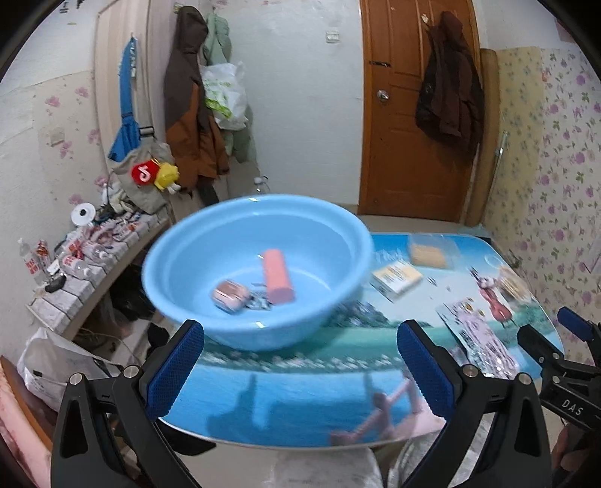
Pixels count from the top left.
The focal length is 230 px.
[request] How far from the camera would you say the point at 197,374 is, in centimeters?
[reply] Estimated at 20.8 cm.
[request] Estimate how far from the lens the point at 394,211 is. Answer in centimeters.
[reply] I'd say 163.1 cm.
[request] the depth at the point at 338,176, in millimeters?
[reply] The depth is 1549 mm.
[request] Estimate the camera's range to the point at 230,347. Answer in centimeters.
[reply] The point at 230,347 sits about 23.1 cm away.
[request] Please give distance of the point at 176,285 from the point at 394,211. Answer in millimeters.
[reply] 1672 mm
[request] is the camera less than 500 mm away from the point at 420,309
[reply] Yes.
